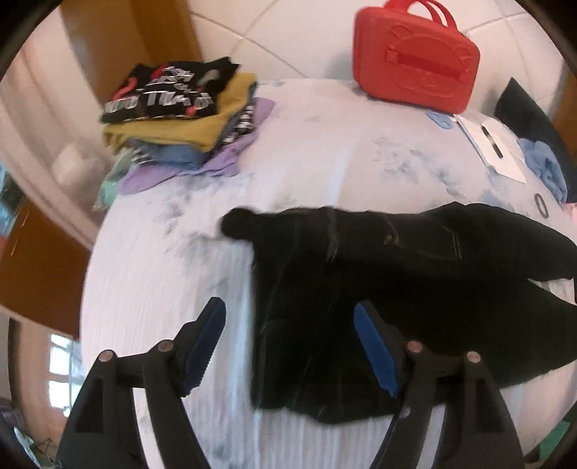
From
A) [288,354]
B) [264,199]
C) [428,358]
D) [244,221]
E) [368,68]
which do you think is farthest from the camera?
[368,68]

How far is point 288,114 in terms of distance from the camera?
382mm

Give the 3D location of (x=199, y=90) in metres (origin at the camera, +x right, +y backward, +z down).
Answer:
(-0.134, -0.255, -0.229)

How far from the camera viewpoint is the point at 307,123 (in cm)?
36.2

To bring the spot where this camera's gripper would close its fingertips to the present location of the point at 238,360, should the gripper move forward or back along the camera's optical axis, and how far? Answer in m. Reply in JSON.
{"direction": "forward", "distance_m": 0.066}

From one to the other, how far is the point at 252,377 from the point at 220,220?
18.9 centimetres

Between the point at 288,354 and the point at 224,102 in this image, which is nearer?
the point at 288,354

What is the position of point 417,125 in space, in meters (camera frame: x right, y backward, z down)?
(0.265, -0.353, -0.242)

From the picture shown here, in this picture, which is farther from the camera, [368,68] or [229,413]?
[368,68]

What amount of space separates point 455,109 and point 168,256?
0.66 m

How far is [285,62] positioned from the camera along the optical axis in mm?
535

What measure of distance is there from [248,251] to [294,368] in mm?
138

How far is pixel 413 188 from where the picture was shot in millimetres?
275

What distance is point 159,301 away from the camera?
0.757ft

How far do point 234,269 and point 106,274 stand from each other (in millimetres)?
220

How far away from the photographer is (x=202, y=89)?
0.840 feet

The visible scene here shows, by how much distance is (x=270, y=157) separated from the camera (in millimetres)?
323

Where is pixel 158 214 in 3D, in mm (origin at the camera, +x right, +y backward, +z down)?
(-196, -293, -43)

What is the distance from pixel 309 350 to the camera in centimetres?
16.8

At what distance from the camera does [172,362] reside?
66mm

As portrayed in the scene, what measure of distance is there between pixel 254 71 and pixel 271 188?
0.57 m

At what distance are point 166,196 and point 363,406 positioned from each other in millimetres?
373

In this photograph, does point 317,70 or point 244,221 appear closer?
point 244,221

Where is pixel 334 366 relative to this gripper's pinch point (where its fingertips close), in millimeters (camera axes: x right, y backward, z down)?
(39, -32, 67)

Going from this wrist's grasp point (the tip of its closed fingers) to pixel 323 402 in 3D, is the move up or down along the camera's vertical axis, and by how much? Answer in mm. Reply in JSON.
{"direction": "down", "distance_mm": 99}

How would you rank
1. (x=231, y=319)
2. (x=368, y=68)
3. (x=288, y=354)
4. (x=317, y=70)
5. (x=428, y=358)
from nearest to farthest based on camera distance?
(x=428, y=358) < (x=288, y=354) < (x=231, y=319) < (x=368, y=68) < (x=317, y=70)

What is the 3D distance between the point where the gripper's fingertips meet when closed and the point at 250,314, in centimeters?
10.3
